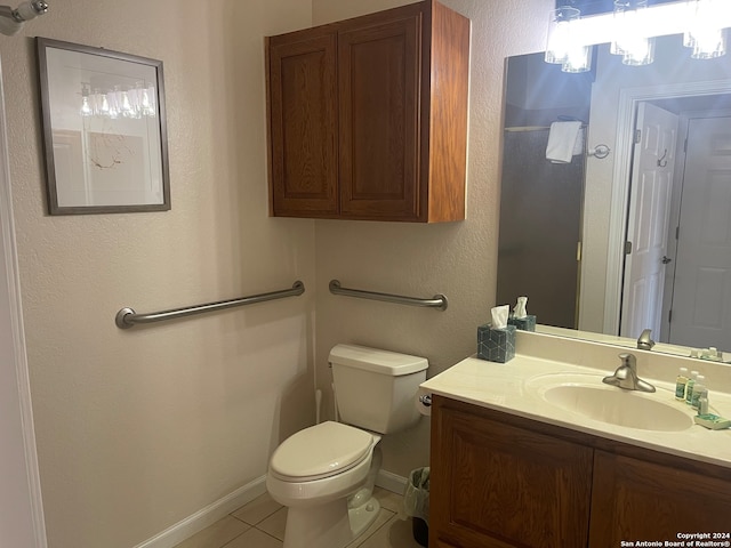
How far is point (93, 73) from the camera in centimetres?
176

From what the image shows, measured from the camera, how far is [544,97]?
76.4 inches

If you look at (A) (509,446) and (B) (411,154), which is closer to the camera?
(A) (509,446)

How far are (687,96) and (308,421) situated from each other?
2.21m

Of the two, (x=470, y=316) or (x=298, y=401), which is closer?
(x=470, y=316)

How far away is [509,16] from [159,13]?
1302 mm

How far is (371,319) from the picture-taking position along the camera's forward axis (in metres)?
2.52

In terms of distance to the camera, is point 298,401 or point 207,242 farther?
point 298,401

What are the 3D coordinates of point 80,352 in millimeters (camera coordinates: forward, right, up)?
(1824, -988, -271)

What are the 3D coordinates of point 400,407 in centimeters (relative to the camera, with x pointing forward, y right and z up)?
(228, 15, -58)

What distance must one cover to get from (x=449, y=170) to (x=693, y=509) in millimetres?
1324

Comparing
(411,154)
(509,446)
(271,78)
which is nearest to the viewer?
(509,446)

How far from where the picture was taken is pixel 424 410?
197cm

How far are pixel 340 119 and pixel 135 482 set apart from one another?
64.4 inches

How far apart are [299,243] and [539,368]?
129cm

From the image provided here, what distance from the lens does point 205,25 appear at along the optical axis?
210cm

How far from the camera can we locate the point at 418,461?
246 cm

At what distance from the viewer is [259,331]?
2469mm

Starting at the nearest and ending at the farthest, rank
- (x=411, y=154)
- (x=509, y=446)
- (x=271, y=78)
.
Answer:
(x=509, y=446)
(x=411, y=154)
(x=271, y=78)

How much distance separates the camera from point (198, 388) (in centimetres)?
222

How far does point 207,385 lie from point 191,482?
415mm

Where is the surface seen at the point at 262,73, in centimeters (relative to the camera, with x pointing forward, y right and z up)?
(234, -46, 89)

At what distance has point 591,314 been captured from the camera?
1.93 m
